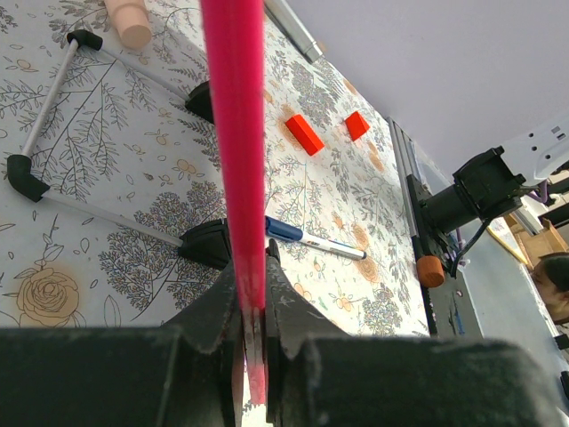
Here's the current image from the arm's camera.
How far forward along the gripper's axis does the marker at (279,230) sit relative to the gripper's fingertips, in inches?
4.3
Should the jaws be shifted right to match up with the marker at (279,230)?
yes
